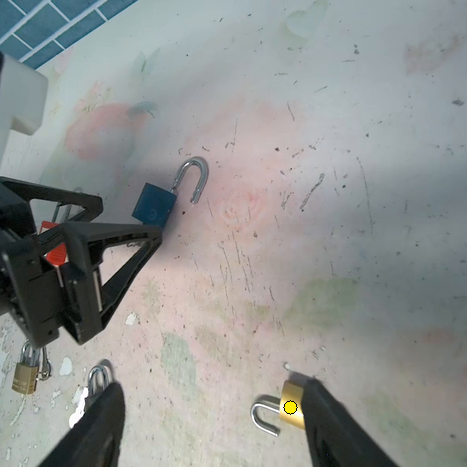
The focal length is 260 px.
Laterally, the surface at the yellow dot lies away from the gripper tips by 5.0 cm to the right.
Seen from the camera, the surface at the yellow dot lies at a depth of 15.6 cm.
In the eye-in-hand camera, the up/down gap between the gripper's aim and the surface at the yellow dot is 6.3 cm down.
